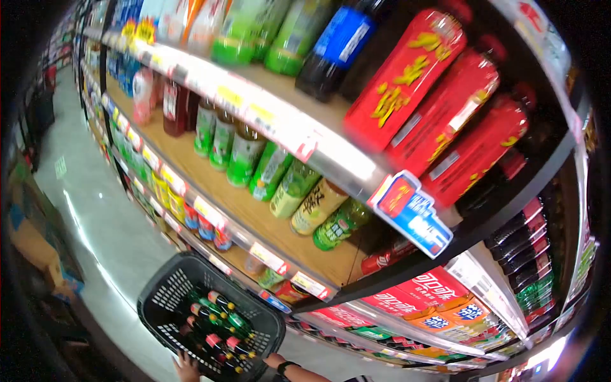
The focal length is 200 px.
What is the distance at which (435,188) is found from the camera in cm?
22.0

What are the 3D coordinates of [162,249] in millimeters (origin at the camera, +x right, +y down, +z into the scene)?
(-1003, 377, 1052)

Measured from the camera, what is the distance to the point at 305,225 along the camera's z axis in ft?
1.42

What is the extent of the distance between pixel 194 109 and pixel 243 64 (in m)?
0.31

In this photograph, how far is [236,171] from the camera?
428 millimetres

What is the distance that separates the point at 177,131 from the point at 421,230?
611 mm

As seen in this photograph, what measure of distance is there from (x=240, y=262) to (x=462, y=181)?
0.67 meters

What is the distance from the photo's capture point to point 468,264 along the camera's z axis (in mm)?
222

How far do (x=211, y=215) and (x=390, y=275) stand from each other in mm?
401

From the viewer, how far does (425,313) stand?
38.7 cm

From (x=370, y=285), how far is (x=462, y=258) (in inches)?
8.14

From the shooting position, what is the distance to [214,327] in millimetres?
694

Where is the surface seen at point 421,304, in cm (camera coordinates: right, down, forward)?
(27.8, 26.8, 36.2)

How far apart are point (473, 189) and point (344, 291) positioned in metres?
0.36

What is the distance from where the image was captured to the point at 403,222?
0.22m

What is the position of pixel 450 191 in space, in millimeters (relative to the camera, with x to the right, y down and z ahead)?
(188, -4, 208)

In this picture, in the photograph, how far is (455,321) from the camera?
13.80 inches

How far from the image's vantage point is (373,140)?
206 millimetres
